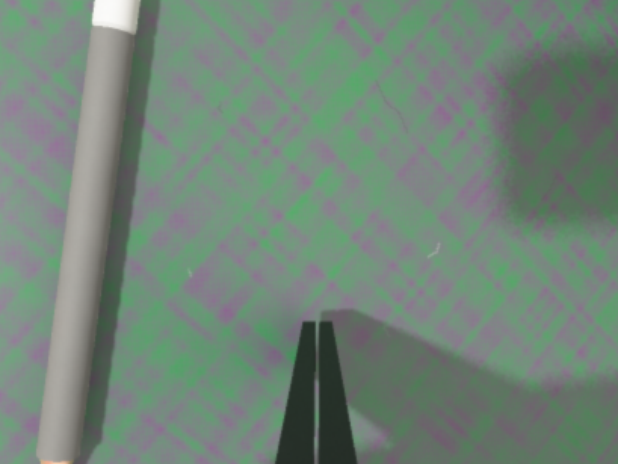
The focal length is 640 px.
How far does the point at x=256, y=12 lie from the point of view of this shot in cm? Use a full sentence.

The distance between the lens and the point at x=256, y=12 is 15.7 cm.

Which of the pen at x=88, y=225 and the point at x=502, y=248 is the camera farther from? Use a full sentence.

Looking at the pen at x=88, y=225 and the point at x=502, y=248, the one further back is the point at x=502, y=248.

Find the real distance, not the image one, between the pen at x=88, y=225 and the point at x=203, y=94. [cm] Use a full sentence.

The distance from the pen at x=88, y=225 to the point at x=203, y=94 is 4.1 cm.

Estimate depth: the point at x=497, y=171. [cm] Use a full sentence.

The z-distance from the camera to the point at x=497, y=171 is 17.8 cm.

Where along the depth axis is the point at x=203, y=94, counting from the camera in cm? Use a full sentence.

The point at x=203, y=94 has a depth from the camera of 15.5 cm.

Tell me how far into the scene the point at x=242, y=154 sits, measured from the camera. [cm] Use a full sentence.

Along the camera's viewing axis, the point at x=242, y=154 is 15.8 cm out.

